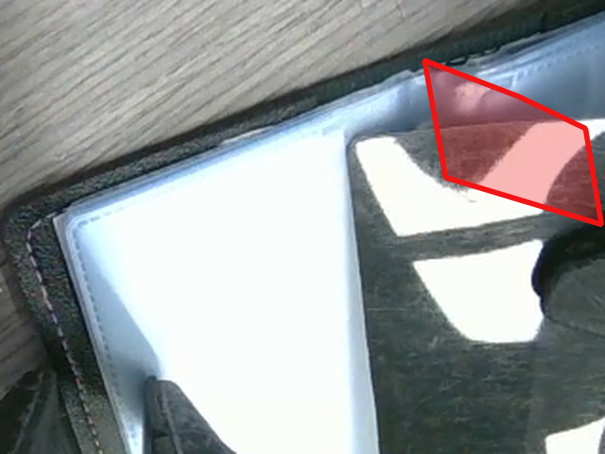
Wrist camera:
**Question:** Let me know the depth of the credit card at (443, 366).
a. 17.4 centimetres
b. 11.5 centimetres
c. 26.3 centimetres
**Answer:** a

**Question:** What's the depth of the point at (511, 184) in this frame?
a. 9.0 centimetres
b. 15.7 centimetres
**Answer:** b

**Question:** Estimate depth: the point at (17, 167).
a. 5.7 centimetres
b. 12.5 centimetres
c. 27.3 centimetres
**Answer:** b

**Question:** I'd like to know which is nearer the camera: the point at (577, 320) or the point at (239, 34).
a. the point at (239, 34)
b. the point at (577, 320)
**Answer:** a

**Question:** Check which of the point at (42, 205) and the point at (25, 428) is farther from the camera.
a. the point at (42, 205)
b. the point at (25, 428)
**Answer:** a

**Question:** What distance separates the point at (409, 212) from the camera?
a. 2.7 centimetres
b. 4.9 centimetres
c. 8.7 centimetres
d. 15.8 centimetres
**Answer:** d

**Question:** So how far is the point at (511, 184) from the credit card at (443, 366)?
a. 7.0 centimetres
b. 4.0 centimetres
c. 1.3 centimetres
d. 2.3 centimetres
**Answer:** b

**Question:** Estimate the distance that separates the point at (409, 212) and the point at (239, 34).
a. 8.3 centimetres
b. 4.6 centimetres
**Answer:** b

